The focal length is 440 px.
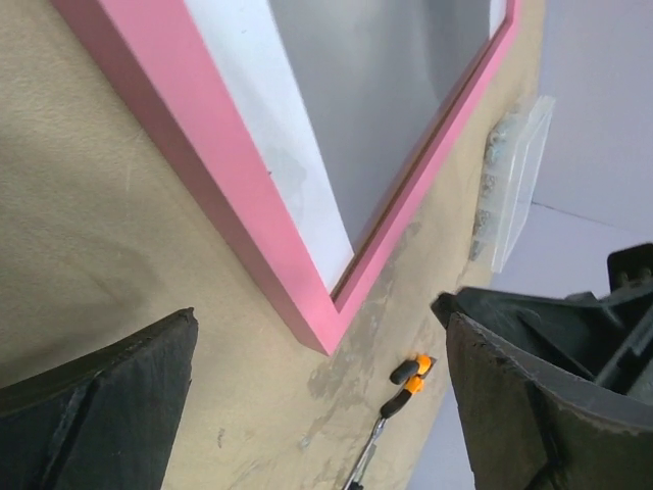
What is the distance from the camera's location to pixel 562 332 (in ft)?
0.759

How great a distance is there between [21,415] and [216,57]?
0.346ft

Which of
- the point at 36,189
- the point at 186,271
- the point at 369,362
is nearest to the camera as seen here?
the point at 36,189

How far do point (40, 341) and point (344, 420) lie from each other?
0.286 meters

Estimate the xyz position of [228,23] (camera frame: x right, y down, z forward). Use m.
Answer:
(-0.030, -0.067, 0.134)

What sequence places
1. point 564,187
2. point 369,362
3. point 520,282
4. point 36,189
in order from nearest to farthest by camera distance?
point 36,189 → point 369,362 → point 564,187 → point 520,282

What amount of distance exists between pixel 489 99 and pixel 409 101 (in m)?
0.229

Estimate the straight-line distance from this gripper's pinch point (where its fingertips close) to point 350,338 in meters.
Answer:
0.182

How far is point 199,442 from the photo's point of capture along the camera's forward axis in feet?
0.673

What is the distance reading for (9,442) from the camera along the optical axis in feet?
0.215

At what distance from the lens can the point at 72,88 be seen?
11.4 centimetres

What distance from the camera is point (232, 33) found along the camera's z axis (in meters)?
0.135

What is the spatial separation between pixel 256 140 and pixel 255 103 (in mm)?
13

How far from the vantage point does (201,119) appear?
12.8 centimetres

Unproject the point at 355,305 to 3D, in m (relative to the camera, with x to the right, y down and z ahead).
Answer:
(0.018, 0.036, 0.260)

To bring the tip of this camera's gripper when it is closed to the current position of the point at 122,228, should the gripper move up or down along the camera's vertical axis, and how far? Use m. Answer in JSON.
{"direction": "up", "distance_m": 0.031}

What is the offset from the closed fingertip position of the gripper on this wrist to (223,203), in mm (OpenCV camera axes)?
(-33, -40, 2)

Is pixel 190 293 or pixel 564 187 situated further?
pixel 564 187

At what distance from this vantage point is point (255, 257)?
17.6cm

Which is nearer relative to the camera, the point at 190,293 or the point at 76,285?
the point at 76,285

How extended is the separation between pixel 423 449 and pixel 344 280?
0.693m

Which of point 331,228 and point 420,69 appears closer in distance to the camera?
point 331,228

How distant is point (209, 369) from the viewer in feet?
0.637

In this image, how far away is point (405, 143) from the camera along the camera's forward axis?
0.275m

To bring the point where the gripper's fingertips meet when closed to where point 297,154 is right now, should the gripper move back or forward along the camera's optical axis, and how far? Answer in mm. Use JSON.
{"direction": "forward", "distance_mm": 34}

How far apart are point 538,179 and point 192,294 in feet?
2.837

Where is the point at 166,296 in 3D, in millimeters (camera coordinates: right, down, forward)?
(-58, 19, 161)
